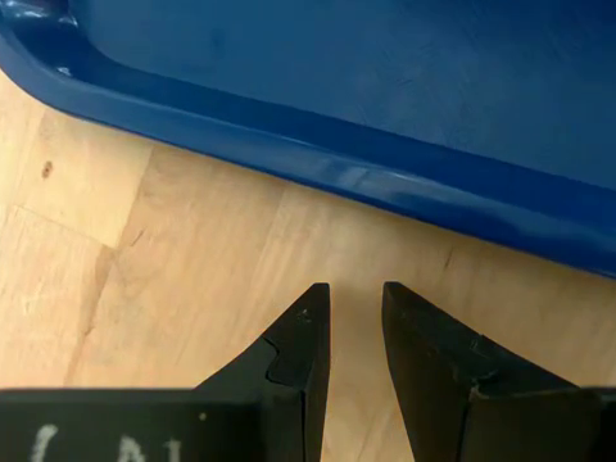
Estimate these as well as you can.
The distance between the lens and the surface at (579, 363) is 3.9 in.
The camera is separated from the surface at (31, 334) by 5.4 in.
The surface at (344, 76) sits 4.5 in from the camera.
The image puts the surface at (565, 73) at a depth of 4.0 in.
Along the camera's viewing axis, the surface at (93, 367) is 5.2 in out.
The distance between the lens and the surface at (154, 327) is 5.0 in.
The surface at (345, 60) sits 4.5 in from the camera.
